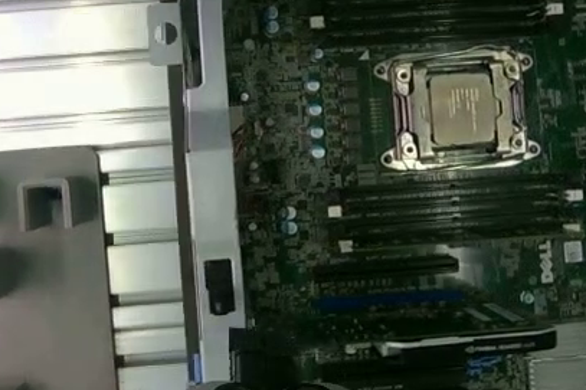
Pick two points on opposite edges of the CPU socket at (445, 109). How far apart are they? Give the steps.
Actual span: about 8.1 cm
Edges: (395, 113), (522, 104)
Span in the image = sqrt((522 - 395)^2 + (113 - 104)^2) = 127 px
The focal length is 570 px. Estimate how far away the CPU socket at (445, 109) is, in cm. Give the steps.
Distance from the camera = focal length * actual span / span in the image = 570 * 8.1 / 127 = 36.4 cm
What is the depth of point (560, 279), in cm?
35.8
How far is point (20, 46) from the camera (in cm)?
37.4
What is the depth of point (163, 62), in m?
0.22
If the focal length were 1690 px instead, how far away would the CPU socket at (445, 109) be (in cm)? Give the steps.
Distance from the camera = focal length * actual span / span in the image = 1690 * 8.1 / 127 = 107.8 cm
